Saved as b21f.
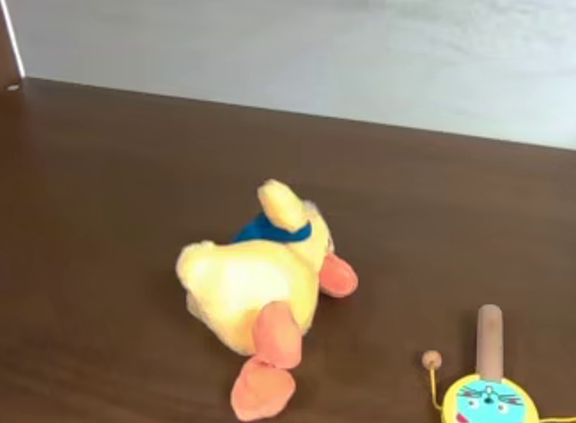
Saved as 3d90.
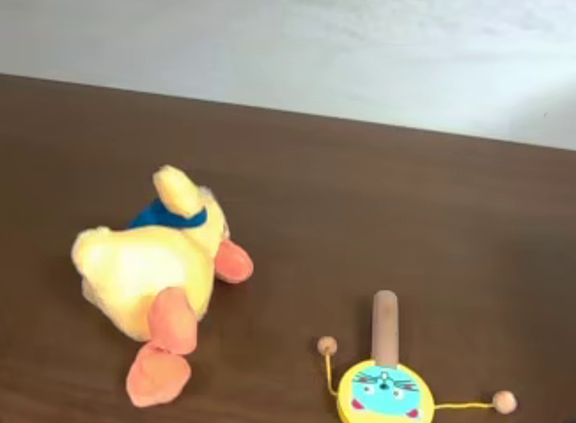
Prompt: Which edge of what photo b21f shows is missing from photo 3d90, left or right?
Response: left

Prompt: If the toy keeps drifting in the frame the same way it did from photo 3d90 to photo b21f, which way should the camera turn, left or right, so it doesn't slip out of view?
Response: right

